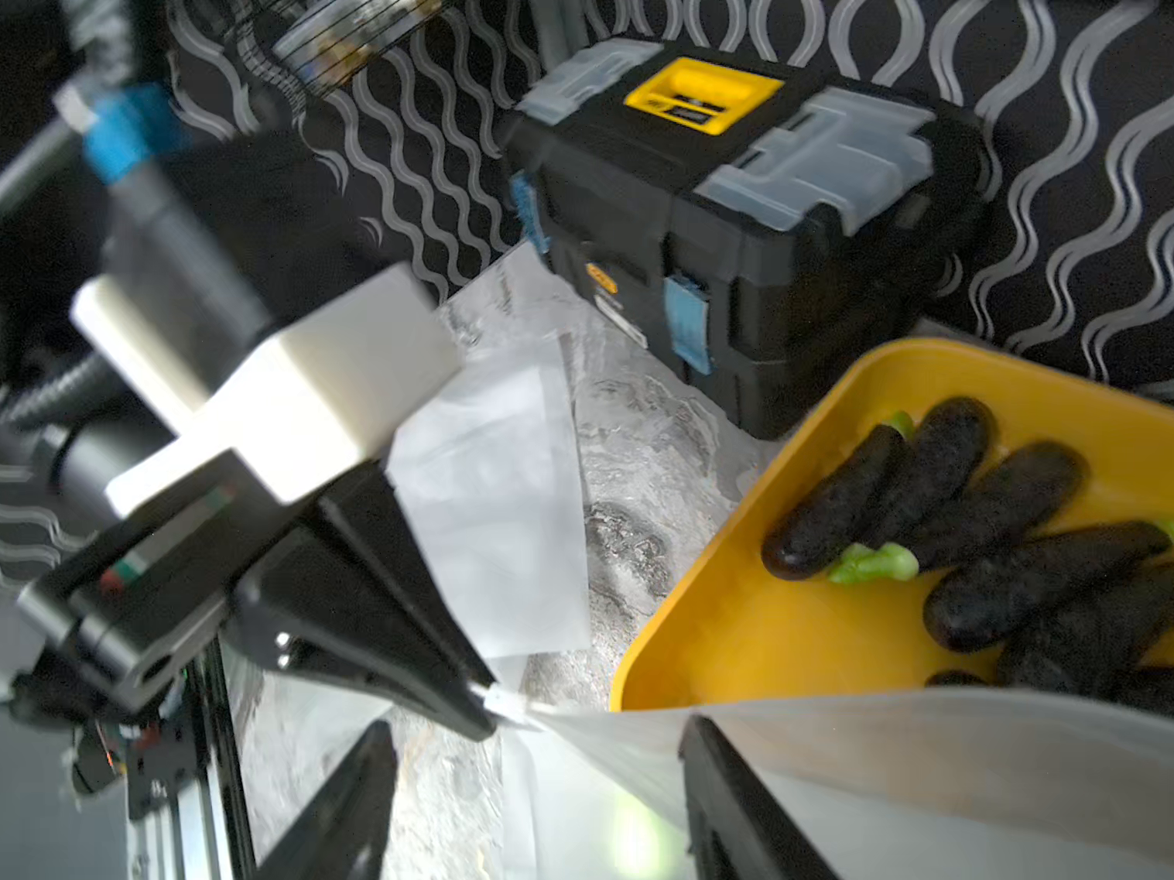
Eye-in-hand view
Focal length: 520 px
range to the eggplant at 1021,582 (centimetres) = 30.4
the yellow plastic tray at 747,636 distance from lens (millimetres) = 373
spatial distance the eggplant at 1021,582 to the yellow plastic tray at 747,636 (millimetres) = 159
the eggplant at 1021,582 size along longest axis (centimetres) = 14.1
